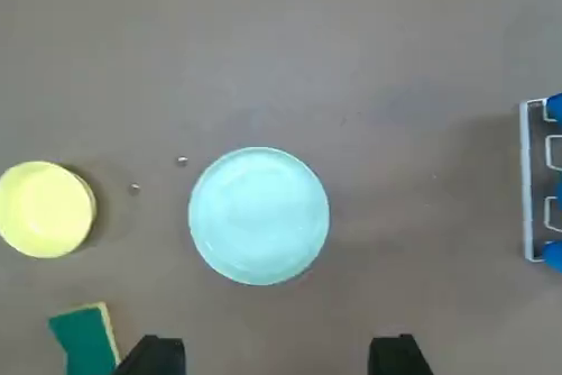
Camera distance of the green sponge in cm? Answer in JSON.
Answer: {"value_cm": 58.2}
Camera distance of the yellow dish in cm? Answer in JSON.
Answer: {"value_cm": 56.5}
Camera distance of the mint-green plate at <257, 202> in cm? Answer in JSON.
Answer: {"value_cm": 58.7}
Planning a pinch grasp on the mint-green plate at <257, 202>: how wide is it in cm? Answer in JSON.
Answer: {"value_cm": 18.5}
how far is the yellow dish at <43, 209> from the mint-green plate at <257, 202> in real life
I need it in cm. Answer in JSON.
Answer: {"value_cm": 28.0}
